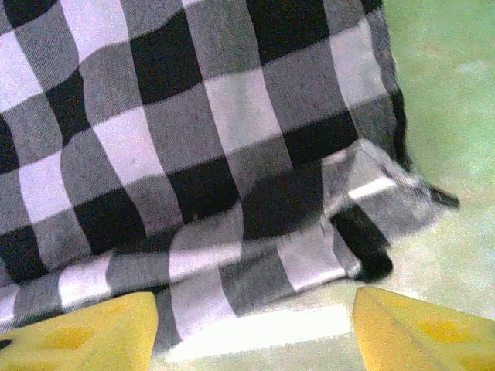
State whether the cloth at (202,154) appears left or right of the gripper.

Left

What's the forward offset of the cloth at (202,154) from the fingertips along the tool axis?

3.6 inches

